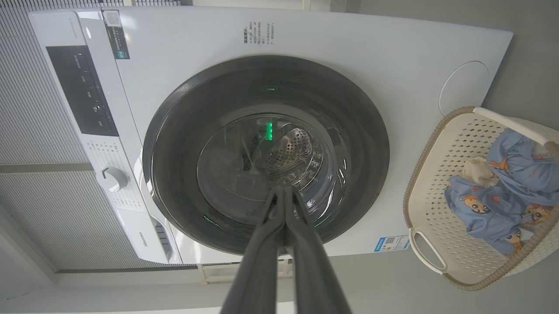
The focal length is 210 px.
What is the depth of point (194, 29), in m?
0.328
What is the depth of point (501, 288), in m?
0.417
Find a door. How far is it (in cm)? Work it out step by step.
Pixel: (349, 108)
Edges: (143, 170), (387, 134)
Size in the image = sqrt((387 - 143)**2 + (170 - 134)**2) = 247 px
Actual size ~ 45.7 cm
Distance = focal length * actual size / size in the image = 210 * 45.7 / 247 = 38.9 cm
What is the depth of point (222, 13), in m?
0.320
